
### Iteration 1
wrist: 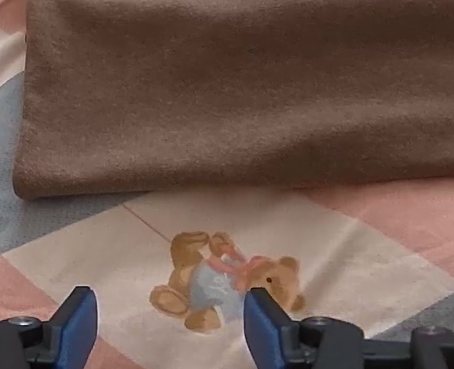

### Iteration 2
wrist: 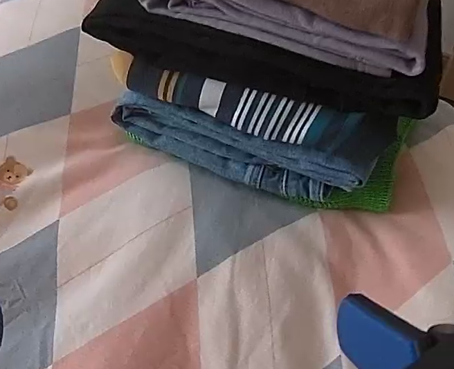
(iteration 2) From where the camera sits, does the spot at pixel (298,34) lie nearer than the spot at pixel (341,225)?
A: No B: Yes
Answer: B
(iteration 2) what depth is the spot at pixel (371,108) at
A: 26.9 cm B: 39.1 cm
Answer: B
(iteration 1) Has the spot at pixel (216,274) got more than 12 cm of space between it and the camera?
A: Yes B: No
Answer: A
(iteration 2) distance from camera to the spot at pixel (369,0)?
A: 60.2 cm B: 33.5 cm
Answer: B
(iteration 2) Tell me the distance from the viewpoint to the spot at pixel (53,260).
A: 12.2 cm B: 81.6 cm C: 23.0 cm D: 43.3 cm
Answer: D
